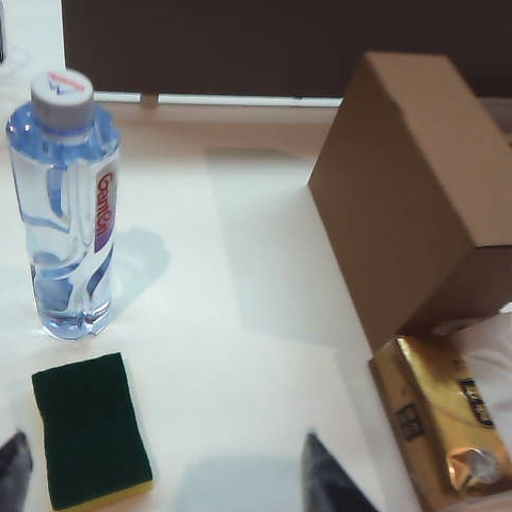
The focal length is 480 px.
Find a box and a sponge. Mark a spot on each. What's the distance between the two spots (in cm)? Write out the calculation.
Box: pixel (431, 207), depth ≈ 37.4 cm
Sponge: pixel (97, 459), depth ≈ 34.6 cm
Difference across the image ≈ 31.0 cm
Depth difference = 37.4 - 34.6 = 2.8 cm
Total distance = √(difference across the image² + depth difference²) = √(31.0² + 2.8²) = 31.1 cm
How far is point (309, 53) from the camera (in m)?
0.613
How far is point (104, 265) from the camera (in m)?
0.361
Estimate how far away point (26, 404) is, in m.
0.387
